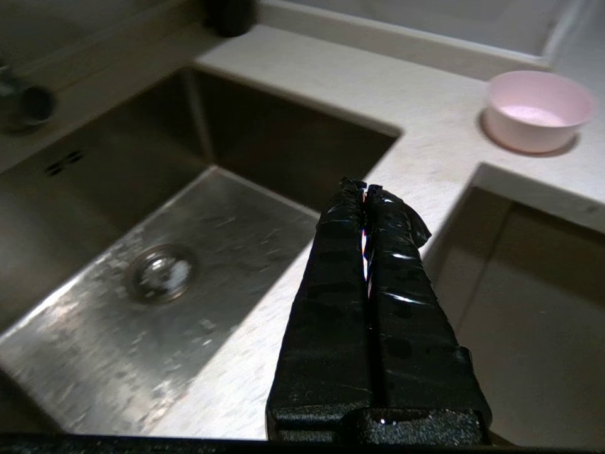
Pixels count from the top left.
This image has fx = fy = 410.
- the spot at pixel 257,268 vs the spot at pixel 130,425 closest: the spot at pixel 130,425
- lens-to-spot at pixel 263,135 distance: 0.68 m
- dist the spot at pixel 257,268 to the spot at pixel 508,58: 0.47 m
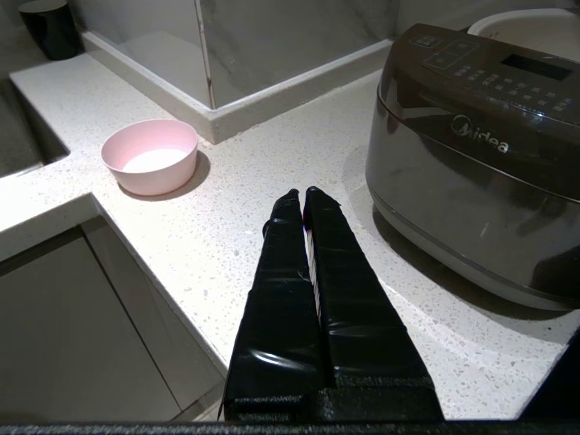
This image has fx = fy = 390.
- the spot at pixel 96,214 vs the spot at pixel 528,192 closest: the spot at pixel 528,192
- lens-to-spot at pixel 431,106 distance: 0.28 m
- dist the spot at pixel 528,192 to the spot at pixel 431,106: 0.09 m
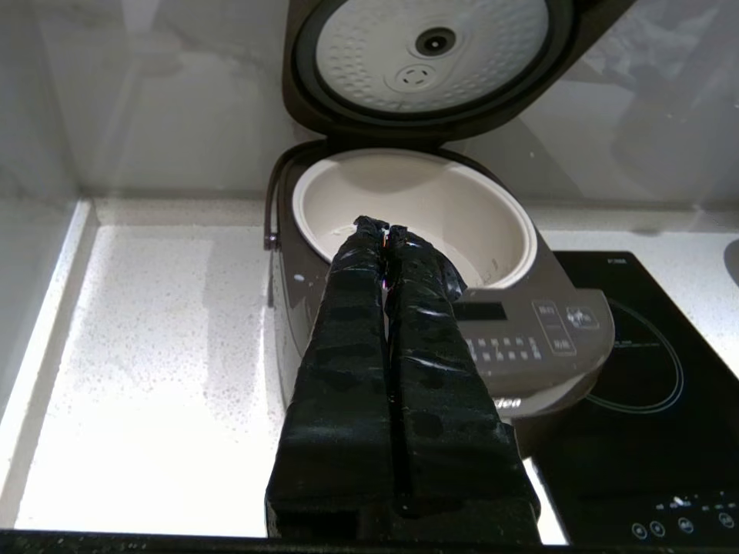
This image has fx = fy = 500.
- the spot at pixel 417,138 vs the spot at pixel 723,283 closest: the spot at pixel 417,138
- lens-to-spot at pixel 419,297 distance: 0.10 m
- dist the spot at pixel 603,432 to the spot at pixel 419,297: 0.52 m
